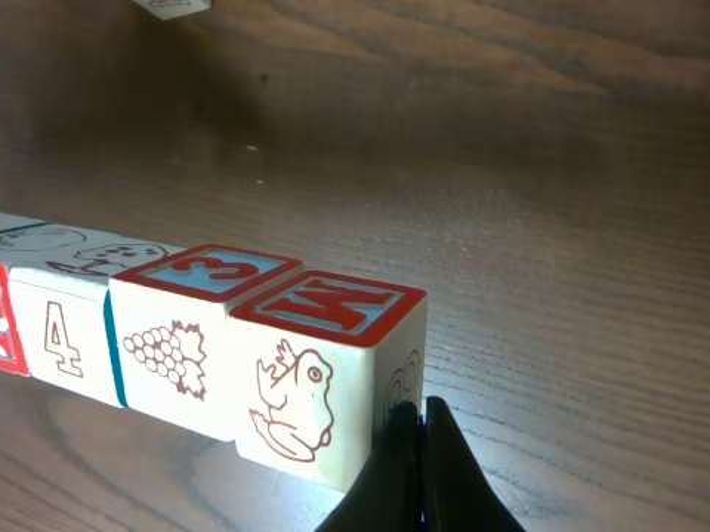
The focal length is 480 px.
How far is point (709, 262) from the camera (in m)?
0.197
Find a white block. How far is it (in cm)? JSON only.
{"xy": [329, 331], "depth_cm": 8.2}
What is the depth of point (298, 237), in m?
0.234
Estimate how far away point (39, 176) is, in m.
0.265
